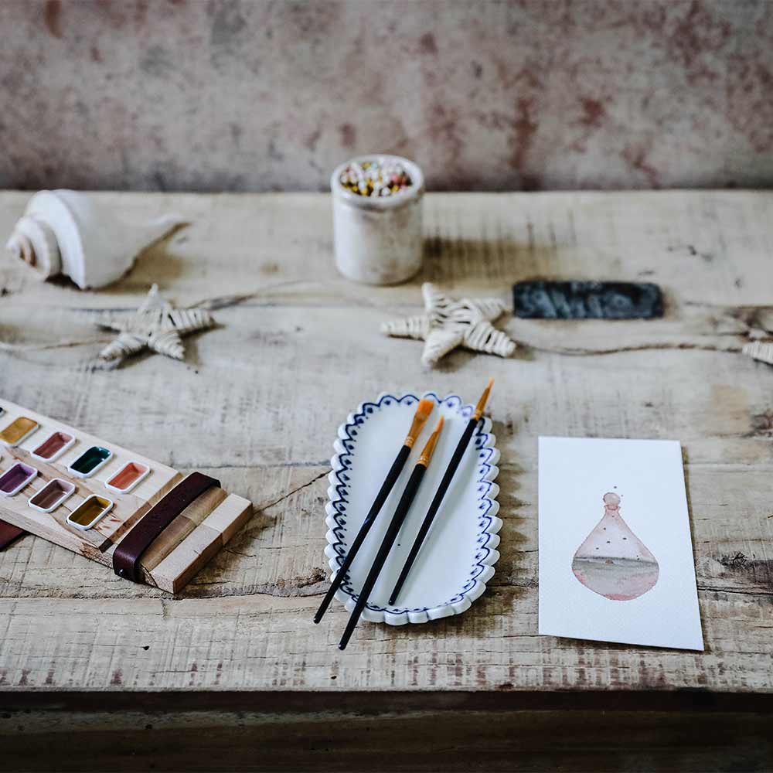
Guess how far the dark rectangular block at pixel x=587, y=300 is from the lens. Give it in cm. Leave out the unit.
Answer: 105.5
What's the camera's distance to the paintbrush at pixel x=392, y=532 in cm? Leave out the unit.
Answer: 85.2
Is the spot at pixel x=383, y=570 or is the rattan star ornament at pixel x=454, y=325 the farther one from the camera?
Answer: rattan star ornament at pixel x=454, y=325
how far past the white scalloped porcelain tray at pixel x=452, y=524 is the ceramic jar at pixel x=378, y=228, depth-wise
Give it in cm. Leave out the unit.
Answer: 16.1
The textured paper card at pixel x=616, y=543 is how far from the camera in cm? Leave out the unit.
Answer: 87.1
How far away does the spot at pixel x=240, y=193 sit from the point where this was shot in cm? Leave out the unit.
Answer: 119.3
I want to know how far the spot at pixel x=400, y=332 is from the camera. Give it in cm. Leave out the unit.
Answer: 102.1
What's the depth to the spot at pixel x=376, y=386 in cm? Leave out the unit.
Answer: 98.4
